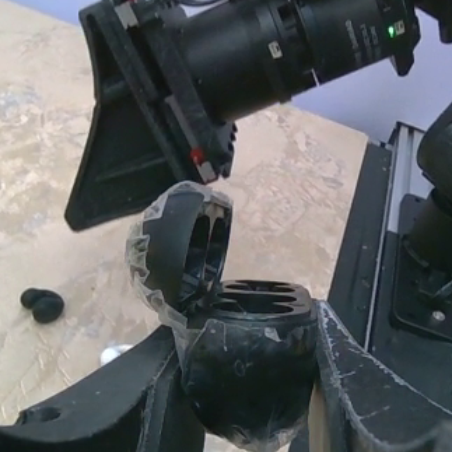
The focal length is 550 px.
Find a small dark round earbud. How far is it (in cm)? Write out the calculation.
Pixel: (45, 305)
Edge pixels: (27, 288), (58, 318)
Apparent span = sqrt((58 - 27)^2 + (318 - 288)^2) = 43 px
True span: about 2.8 cm
Distance from the camera = focal length * true span / apparent span = 550 * 2.8 / 43 = 35.8 cm
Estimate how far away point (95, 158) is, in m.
0.277
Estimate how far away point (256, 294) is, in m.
0.116
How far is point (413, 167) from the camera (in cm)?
65.6
